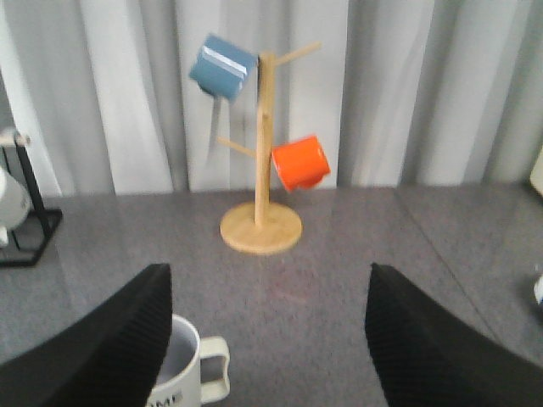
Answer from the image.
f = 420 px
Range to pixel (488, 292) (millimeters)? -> ~575 millimeters
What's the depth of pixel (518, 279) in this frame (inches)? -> ~23.6 inches
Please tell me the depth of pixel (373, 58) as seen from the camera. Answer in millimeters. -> ~675 millimeters
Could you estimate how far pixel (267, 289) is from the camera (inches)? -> ~22.3 inches
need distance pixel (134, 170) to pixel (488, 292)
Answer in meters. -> ~0.591 meters
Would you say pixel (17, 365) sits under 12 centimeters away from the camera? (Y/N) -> Y
